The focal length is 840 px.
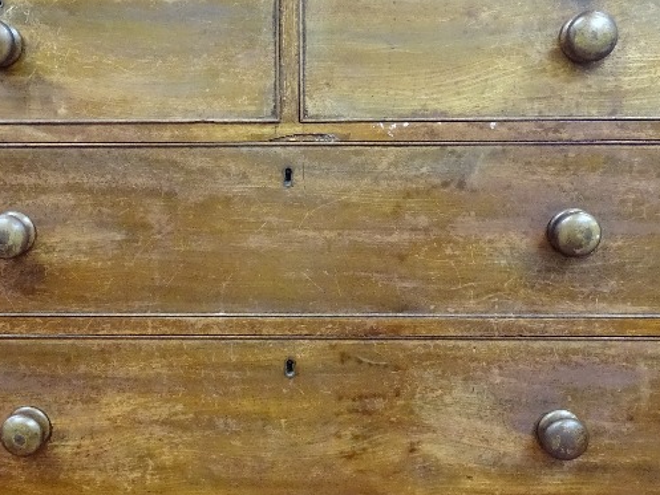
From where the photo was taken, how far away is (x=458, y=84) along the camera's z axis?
1003 mm

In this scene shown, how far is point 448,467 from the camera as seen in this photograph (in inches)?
42.4

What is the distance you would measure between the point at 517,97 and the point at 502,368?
329 mm

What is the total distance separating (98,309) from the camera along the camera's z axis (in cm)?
103

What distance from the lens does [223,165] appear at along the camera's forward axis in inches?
39.7

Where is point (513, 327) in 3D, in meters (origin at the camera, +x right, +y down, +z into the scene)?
(0.22, 0.10, 1.05)

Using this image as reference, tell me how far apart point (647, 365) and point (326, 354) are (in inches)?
15.6

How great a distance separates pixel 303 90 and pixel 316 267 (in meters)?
0.21

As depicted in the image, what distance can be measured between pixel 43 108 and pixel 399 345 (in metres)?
0.52

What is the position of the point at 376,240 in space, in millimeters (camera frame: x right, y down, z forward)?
(55, -7, 1028)

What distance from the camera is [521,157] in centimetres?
102

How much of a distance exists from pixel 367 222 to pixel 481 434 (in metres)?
0.31

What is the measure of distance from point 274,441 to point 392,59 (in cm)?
49

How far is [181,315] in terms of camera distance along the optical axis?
1033 millimetres

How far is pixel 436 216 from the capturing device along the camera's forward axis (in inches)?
40.3

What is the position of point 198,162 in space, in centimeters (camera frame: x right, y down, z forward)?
(-16, -10, 101)

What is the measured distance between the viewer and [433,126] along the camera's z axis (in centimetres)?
101

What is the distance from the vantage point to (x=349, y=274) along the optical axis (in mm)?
1033
